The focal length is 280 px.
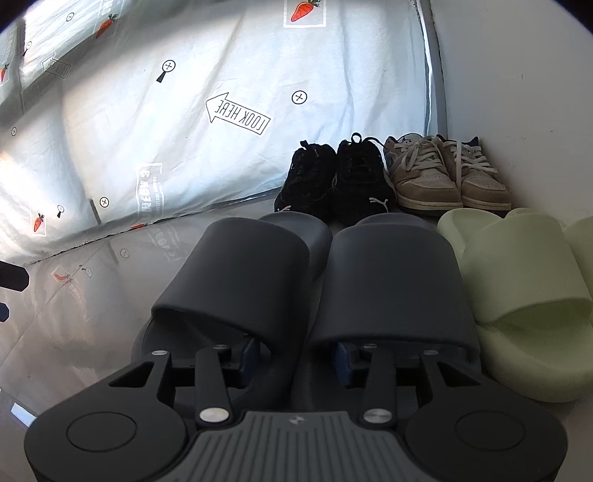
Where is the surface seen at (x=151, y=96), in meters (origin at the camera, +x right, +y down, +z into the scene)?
(-0.304, -0.361, 0.444)

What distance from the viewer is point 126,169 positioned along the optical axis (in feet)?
1.75

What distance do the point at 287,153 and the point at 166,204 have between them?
0.978 feet

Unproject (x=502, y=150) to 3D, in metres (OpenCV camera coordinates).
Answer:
(0.337, -0.194, 0.332)

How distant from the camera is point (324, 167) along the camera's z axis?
0.42m

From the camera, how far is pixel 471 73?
335mm

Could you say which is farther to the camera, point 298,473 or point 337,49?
point 337,49

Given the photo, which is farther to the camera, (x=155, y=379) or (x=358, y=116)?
(x=358, y=116)

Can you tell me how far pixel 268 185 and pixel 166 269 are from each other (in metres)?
0.28

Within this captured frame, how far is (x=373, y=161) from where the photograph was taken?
1.330 ft

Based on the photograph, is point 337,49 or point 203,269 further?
point 337,49

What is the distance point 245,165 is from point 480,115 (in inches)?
18.43

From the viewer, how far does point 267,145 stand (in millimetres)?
506

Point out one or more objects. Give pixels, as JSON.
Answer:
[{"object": "white wall", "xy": [519, 74]}]

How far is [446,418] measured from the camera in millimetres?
50

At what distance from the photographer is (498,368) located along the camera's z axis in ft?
0.42

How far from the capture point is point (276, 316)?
0.12m

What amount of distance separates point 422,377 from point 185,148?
58.9 cm
